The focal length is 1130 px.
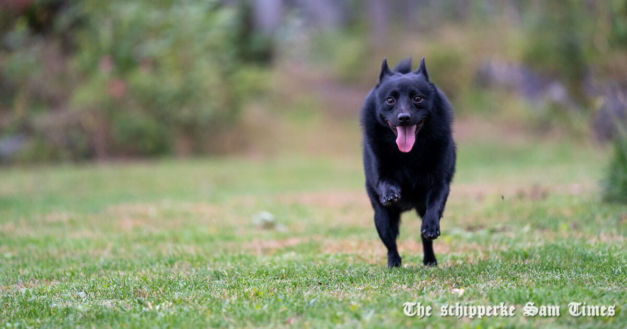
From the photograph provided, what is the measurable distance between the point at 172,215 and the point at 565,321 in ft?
45.9

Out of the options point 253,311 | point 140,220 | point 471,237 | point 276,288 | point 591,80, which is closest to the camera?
point 253,311

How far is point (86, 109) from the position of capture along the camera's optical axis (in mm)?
36062

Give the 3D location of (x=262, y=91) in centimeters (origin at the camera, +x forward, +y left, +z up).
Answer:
(4919, 221, 316)

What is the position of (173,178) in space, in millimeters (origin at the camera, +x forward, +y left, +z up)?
(30922, 3824, -377)

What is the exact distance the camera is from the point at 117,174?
31.0 m

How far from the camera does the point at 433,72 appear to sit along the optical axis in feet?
176

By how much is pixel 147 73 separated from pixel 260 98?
12.4 meters

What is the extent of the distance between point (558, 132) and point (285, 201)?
661 inches

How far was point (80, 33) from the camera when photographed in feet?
125

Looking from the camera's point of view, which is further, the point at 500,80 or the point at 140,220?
the point at 500,80

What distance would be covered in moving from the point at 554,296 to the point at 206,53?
34628 millimetres

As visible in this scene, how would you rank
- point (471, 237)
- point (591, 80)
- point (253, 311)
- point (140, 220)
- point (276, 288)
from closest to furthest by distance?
point (253, 311) < point (276, 288) < point (471, 237) < point (140, 220) < point (591, 80)

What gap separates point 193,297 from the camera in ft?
27.9

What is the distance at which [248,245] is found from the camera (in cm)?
1455

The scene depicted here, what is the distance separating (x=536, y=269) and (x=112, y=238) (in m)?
7.75

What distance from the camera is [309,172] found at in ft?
116

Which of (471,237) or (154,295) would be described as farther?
(471,237)

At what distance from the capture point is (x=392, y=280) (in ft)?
29.7

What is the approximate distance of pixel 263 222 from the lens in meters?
17.9

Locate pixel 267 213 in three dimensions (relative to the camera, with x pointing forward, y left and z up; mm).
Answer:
(19109, 779, -832)

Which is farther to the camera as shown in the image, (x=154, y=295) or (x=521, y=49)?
(x=521, y=49)

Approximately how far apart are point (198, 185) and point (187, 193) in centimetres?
310
